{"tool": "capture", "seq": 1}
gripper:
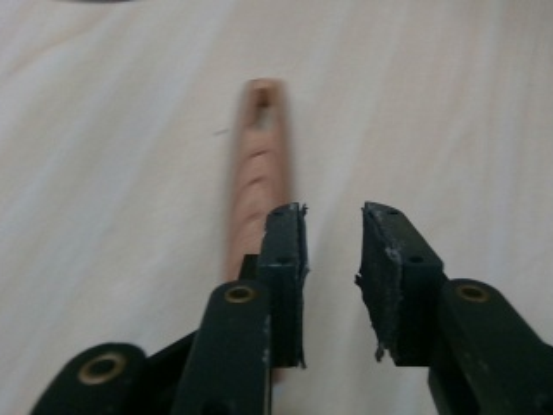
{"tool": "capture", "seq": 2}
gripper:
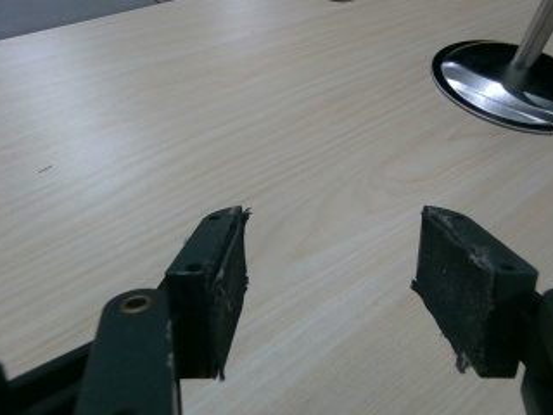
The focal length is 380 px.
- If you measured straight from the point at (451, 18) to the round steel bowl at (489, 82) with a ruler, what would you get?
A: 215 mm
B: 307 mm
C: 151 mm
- C
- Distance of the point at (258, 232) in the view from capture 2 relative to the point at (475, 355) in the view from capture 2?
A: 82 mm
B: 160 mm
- B
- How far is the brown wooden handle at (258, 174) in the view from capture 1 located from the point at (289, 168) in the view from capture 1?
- 17 mm
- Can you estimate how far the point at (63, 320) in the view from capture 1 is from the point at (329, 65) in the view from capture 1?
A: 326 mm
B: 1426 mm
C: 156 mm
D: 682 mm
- C
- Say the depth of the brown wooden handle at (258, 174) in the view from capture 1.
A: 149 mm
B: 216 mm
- A
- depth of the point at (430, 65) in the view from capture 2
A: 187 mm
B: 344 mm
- B
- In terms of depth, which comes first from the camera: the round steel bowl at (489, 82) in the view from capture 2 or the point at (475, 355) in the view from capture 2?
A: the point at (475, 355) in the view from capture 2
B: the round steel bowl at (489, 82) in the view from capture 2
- A
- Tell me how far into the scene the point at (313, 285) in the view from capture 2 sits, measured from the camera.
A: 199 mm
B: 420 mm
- A
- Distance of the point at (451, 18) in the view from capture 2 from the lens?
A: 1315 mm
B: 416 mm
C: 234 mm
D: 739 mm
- B
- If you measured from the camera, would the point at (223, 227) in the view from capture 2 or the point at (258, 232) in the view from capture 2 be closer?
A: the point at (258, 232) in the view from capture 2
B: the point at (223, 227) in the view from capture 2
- B
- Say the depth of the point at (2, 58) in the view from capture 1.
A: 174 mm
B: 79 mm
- A
